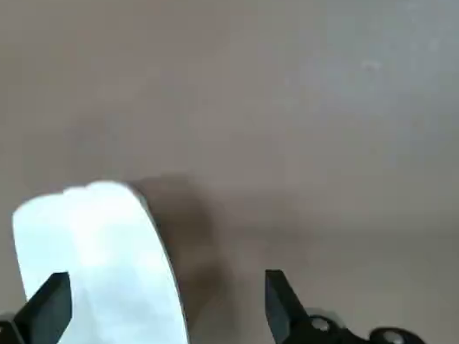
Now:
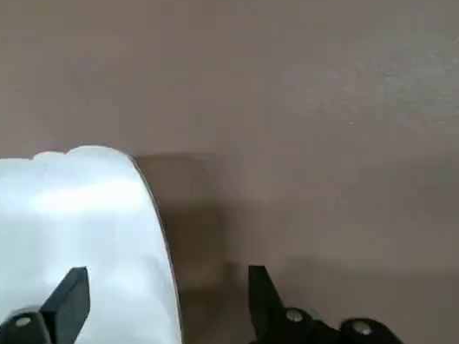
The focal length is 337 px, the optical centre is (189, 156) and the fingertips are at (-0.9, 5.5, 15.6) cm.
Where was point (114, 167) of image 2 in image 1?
[121, 195]
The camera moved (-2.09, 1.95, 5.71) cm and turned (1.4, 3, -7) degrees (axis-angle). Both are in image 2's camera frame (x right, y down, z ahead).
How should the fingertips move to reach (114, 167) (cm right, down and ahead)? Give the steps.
Same point in image 1: (121, 195)
Lens distortion: small
Corrected for the turn = (121, 195) rotated by (-1.4, -3, 7) degrees = (97, 194)
Parallax in y = 194 - 167 = 27 px
Pixels from centre = 194 - 156 = 38 px
Depth = (focal length * move down - pixels from centre * move ahead) / parallax = (337 * 1.95 - 38 * 5.71) / 27 = (657.15 - 216.98) / 27 = 440.17 / 27 = 16.3 cm
Right of the camera = (x - centre x) * depth / focal length = (114 - 189) * 16.3 / 337 = -3.6 cm
Down from the camera = (y - centre y) * depth / focal length = (167 - 156) * 16.3 / 337 = 0.5 cm
Offset = (right, down, depth) - fingertips = (-3.6, 0.5, 16.3) - (-0.9, 5.5, 15.6) = (-2.7, -5.0, 0.7) cm
Between the fingers? no
